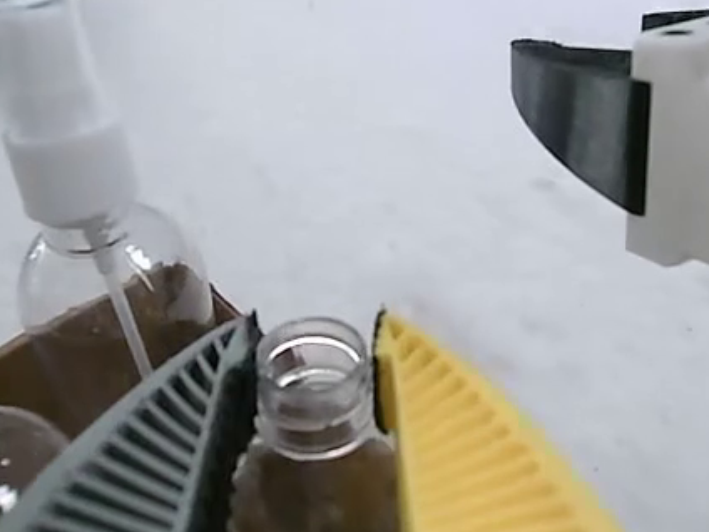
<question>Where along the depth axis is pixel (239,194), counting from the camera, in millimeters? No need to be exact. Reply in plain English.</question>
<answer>About 337mm.</answer>
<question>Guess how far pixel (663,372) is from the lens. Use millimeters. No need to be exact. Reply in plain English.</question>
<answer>The camera is 267mm from pixel (663,372).</answer>
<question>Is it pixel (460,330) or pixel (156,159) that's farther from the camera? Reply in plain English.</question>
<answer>I think pixel (156,159).</answer>
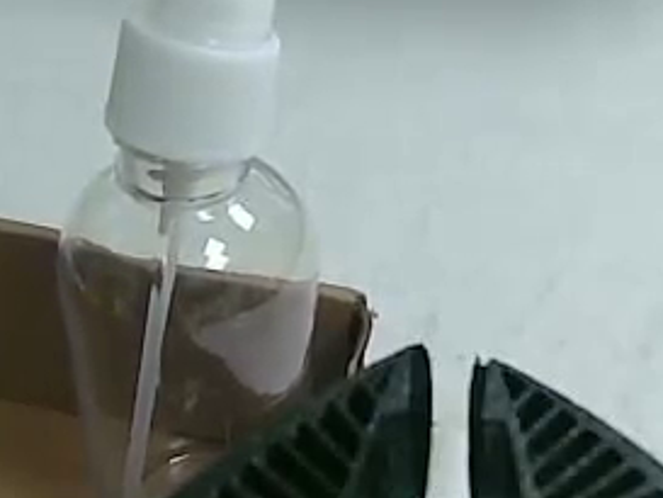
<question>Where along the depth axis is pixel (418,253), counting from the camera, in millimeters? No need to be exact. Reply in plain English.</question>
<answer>About 307mm.</answer>
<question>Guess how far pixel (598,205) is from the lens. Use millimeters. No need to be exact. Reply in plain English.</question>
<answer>The camera is 325mm from pixel (598,205).</answer>
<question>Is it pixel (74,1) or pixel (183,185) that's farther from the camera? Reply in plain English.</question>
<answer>I think pixel (74,1).</answer>
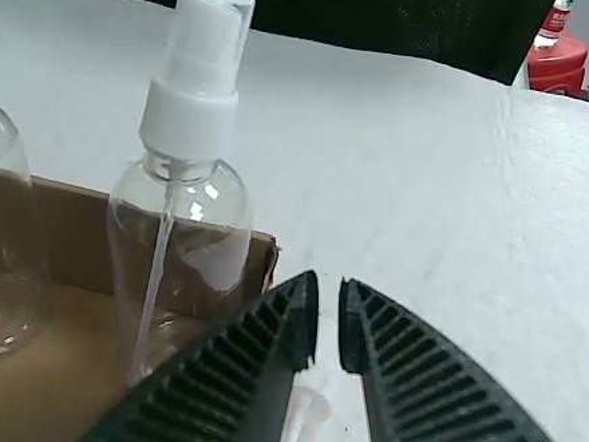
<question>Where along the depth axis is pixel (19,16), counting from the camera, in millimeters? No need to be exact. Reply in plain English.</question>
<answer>About 417mm.</answer>
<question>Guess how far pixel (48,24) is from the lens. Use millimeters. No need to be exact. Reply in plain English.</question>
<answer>The camera is 414mm from pixel (48,24).</answer>
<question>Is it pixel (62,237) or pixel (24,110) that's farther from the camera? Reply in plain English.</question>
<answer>I think pixel (24,110).</answer>
